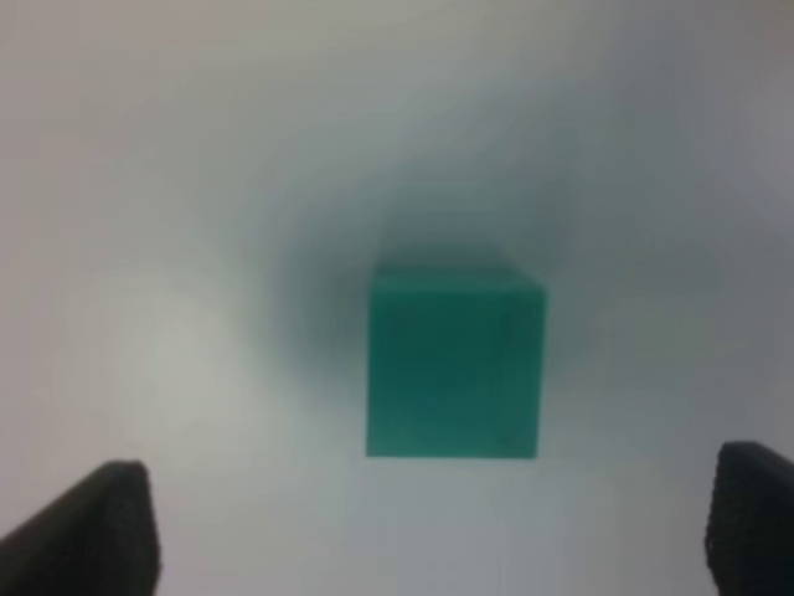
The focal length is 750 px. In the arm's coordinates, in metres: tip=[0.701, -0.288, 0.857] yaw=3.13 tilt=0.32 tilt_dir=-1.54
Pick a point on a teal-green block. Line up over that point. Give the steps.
Teal-green block: at (455, 363)
Spot straight below the gripper: (400, 379)
Gap right in the image ≈ 0.012 m
Gap up in the image ≈ 0.011 m
Image right, in the arm's axes = (cos(yaw), sin(yaw)) = (cos(3.13), sin(3.13)) = (-1.000, 0.012)
Image up, in the arm's axes = (-sin(yaw), cos(yaw)) = (-0.012, -1.000)
Move = gap right × image right + gap up × image up = 0.012 × (-1.000, 0.012) + 0.011 × (-0.012, -1.000) = (-0.012, -0.011) m
Goal = tip + move = (0.701, -0.288) + (-0.012, -0.011) = (0.689, -0.299) m
Length of the move = √((-0.012)² + (-0.011)²) = 0.016 m
Already lined up (within 0.02 m)? 0.016 < 0.02, so yes
